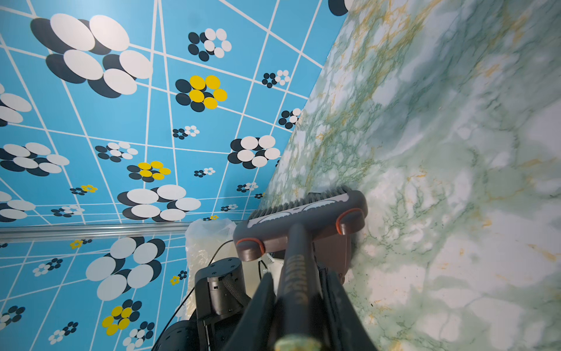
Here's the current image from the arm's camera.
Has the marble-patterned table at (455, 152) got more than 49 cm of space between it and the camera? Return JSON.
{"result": false}
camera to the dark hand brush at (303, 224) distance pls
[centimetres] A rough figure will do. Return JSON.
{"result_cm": 17}
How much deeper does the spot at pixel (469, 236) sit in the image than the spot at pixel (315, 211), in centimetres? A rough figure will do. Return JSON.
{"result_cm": 3}
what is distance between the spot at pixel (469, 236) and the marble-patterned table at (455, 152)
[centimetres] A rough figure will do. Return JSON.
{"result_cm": 9}
